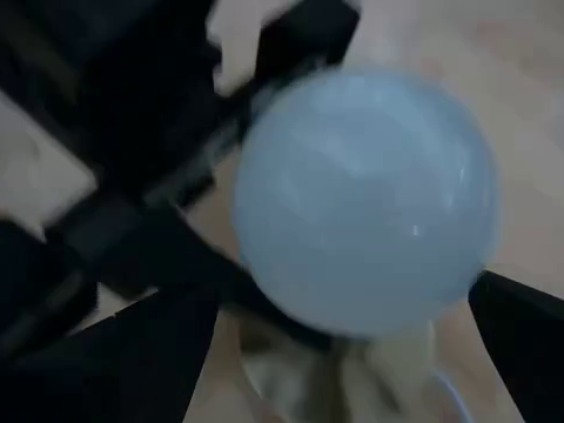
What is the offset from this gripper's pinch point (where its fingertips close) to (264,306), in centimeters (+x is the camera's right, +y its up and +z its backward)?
(-2.5, -1.5, -3.0)

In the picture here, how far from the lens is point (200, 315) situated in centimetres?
9.2

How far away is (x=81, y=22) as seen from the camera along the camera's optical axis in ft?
0.291

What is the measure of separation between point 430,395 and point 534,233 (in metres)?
0.109

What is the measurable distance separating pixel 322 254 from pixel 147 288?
0.063 meters

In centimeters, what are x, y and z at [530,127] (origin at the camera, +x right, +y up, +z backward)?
(16.5, 5.6, -24.1)

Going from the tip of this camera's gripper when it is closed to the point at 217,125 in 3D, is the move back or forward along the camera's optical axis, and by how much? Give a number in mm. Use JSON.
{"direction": "forward", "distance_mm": 36}

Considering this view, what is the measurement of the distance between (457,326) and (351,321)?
0.121 meters

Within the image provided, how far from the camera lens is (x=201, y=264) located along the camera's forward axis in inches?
5.00

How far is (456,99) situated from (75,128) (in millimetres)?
236

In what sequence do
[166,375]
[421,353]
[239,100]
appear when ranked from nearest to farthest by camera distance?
[166,375] < [239,100] < [421,353]

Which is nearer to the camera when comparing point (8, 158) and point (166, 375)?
point (166, 375)

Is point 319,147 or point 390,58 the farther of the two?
point 390,58

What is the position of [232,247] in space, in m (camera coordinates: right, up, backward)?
(-0.028, -0.021, -0.223)

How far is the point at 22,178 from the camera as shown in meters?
0.256

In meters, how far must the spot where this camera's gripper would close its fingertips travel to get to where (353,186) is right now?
0.031

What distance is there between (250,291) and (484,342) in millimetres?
74

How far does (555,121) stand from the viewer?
0.793 ft

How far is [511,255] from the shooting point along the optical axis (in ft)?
0.665

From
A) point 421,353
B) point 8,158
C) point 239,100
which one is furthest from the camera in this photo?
point 8,158

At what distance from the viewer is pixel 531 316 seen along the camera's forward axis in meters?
0.077

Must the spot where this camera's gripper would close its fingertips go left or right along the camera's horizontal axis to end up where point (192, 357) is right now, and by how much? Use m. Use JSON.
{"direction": "left", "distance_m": 0.039}

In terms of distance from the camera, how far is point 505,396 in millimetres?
172

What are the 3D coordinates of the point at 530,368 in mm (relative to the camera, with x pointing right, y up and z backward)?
(54, -34, -78)

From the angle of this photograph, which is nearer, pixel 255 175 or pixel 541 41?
pixel 255 175

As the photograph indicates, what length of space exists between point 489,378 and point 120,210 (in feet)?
0.586

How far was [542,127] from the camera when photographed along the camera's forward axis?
240 mm
